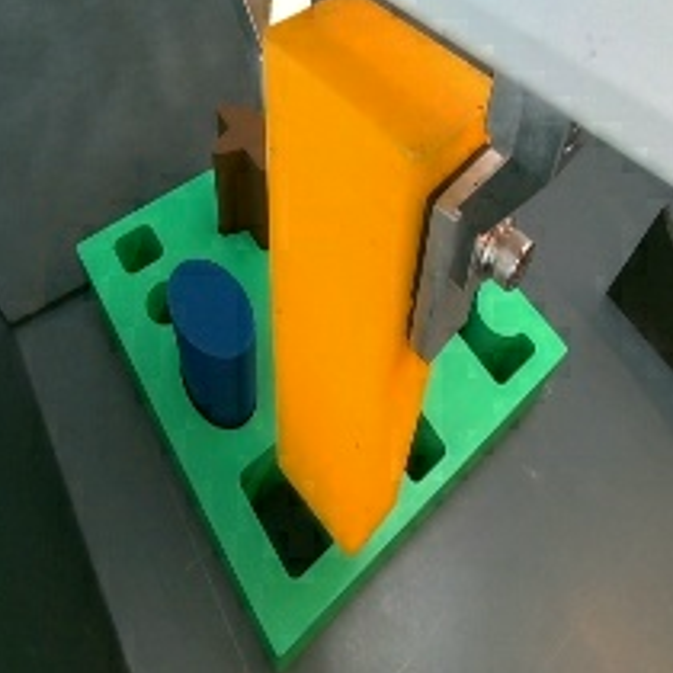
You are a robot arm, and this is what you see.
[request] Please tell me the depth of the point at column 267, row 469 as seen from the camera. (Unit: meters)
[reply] 0.290 meters
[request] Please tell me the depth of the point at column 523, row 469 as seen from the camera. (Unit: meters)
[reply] 0.342 meters
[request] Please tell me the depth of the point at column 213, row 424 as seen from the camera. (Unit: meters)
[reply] 0.277 meters
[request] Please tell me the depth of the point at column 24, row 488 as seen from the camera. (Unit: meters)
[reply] 0.259 meters
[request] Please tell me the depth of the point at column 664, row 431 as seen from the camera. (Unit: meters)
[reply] 0.368 meters
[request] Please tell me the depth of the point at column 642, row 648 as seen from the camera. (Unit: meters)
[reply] 0.298 meters
